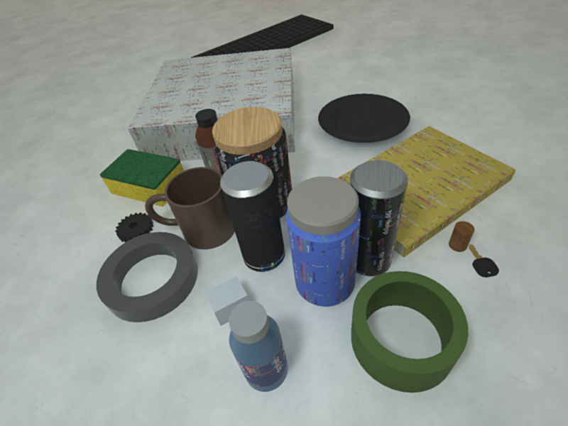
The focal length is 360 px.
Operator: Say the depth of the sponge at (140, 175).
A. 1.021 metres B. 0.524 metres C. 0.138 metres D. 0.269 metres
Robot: B
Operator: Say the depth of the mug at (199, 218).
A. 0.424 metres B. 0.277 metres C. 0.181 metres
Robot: A
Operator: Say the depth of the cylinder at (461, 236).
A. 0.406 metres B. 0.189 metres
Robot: A
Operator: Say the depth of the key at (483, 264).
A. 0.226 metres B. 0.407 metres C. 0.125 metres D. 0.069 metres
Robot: B
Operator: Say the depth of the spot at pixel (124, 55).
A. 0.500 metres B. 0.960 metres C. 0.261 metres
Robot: B
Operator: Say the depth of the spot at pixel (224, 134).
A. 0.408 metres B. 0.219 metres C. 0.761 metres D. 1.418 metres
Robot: A
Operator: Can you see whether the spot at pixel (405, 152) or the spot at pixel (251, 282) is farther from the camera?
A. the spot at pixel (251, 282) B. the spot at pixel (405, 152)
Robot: B
